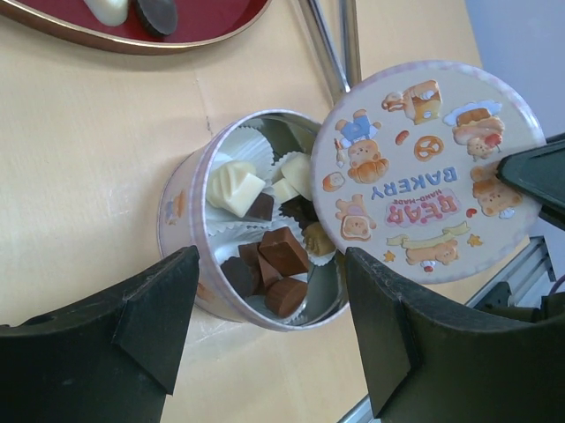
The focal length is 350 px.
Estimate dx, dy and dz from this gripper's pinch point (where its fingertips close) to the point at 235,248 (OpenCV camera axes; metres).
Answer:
(-0.025, 0.003, 0.063)

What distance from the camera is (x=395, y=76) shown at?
19.5 centimetres

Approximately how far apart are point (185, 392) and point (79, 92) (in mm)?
192

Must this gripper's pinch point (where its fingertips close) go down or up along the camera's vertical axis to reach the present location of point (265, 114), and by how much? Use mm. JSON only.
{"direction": "up", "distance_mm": 79}

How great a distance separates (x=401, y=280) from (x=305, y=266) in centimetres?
11.4

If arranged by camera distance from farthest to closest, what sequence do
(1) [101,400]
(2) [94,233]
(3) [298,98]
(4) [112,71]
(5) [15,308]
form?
(3) [298,98] → (4) [112,71] → (2) [94,233] → (5) [15,308] → (1) [101,400]

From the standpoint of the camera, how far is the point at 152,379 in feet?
0.322

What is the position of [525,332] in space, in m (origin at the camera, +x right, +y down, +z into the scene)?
(0.029, 0.014, 0.041)

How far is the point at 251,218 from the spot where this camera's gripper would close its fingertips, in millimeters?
71

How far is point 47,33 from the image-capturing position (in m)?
0.195

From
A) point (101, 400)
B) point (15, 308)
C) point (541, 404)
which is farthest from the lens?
point (15, 308)

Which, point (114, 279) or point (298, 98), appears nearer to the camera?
point (114, 279)

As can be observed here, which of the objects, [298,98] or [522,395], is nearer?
[522,395]

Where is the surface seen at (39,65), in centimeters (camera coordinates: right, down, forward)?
(-13.7, -8.4, 19.1)

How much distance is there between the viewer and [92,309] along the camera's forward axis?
0.083 m

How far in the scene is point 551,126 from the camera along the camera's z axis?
1.917 feet

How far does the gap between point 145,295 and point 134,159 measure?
145 millimetres

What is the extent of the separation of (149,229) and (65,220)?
45mm

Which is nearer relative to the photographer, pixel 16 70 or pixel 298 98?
pixel 16 70

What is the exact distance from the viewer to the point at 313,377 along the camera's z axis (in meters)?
0.272

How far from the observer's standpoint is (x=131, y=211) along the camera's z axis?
0.686 feet

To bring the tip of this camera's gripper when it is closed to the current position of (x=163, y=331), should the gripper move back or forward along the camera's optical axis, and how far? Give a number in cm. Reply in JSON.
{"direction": "back", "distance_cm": 4.2}

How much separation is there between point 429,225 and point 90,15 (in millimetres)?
239

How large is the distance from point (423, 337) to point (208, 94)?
23.6 centimetres

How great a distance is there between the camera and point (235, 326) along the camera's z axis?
0.239 meters

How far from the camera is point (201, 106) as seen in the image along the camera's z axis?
251 mm

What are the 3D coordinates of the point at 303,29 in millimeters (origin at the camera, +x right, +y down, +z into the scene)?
(18, -181, 332)
